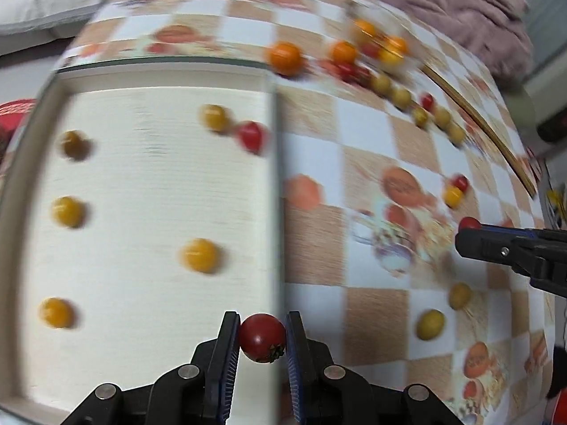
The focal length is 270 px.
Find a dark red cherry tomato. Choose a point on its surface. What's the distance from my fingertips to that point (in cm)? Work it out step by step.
Where the fingertips would meet: pixel (261, 320), depth ≈ 13.1 cm
Dark red cherry tomato: pixel (262, 337), depth ≈ 10.9 cm
Forward = object depth − fingertip depth = 10.9 − 13.1 = -2.2 cm
Right of the fingertips ≈ 0.0 cm
Down from the fingertips ≈ 0.2 cm
Total distance = √(forward² + right² + down²) = √((-2.2)² + 0.0² + 0.2²) = 2.2 cm
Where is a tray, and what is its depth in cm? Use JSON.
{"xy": [134, 183], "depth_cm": 18.4}
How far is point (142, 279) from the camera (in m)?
0.17
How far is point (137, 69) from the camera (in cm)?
18.7
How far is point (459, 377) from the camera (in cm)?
20.3
